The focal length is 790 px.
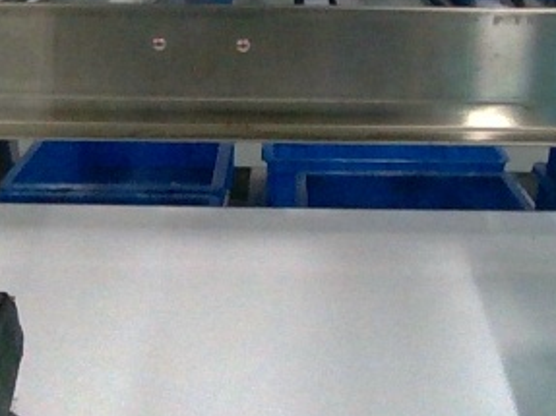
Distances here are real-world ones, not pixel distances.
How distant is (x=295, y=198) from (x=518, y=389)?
827 millimetres

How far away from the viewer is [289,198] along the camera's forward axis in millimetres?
1291

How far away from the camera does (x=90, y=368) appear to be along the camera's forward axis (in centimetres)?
49.2

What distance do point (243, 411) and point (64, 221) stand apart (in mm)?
243

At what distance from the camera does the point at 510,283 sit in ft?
1.831

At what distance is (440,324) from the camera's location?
0.522 m

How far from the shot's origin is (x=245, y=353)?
1.651 ft

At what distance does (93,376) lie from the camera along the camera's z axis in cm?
48.5

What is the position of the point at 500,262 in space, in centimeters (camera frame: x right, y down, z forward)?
(16.3, 3.9, 58.2)

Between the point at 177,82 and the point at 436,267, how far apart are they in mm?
230

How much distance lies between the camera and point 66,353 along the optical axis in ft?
1.651

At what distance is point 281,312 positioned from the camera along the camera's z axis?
0.536 meters

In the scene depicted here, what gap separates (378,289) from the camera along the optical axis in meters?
0.556

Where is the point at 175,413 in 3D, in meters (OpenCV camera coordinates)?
(-0.059, 0.117, 0.461)

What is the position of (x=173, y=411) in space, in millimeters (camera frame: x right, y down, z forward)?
(-60, 116, 463)
